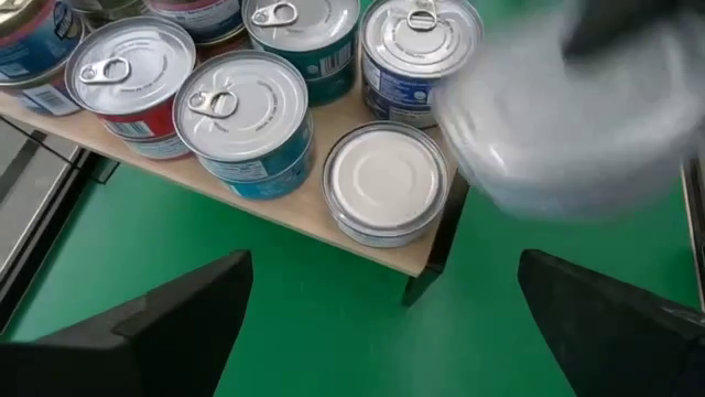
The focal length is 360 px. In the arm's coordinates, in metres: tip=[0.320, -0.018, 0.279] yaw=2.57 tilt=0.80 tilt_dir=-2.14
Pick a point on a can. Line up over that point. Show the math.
Can: at (422, 33)
Spot straight below the gripper: (366, 340)
Offset right in the picture: about 0.036 m
Offset up in the picture: about 0.184 m
Picture right, in the arm's axes = (cos(yaw), sin(yaw)) = (cos(2.57), sin(2.57)) = (-0.841, 0.541)
Picture up, in the arm's axes = (-sin(yaw), cos(yaw)) = (-0.541, -0.841)
Move = offset right * picture right + offset up * picture up = 0.036 * (-0.841, 0.541) + 0.184 * (-0.541, -0.841) = (-0.130, -0.135) m
Target = tip + move = (0.320, -0.018) + (-0.130, -0.135) = (0.190, -0.153) m
Length of the move = sqrt((-0.130)^2 + (-0.135)^2) = 0.187 m
Lined up before moving (within 0.02 m)? 0.187 >= 0.02, so no
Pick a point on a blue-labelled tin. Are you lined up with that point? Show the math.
Blue-labelled tin: at (268, 189)
Spot straight below the gripper: (366, 340)
Offset right in the picture: about -0.072 m
Offset up in the picture: about 0.087 m
Picture right, in the arm's axes = (cos(yaw), sin(yaw)) = (cos(2.57), sin(2.57)) = (-0.841, 0.541)
Picture up, in the arm's axes = (-sin(yaw), cos(yaw)) = (-0.541, -0.841)
Move = offset right * picture right + offset up * picture up = -0.072 * (-0.841, 0.541) + 0.087 * (-0.541, -0.841) = (0.013, -0.112) m
Target = tip + move = (0.320, -0.018) + (0.013, -0.112) = (0.333, -0.130) m
Length of the move = sqrt(0.013^2 + (-0.112)^2) = 0.113 m
Lined up (within 0.02 m)? 0.113 >= 0.02, so no
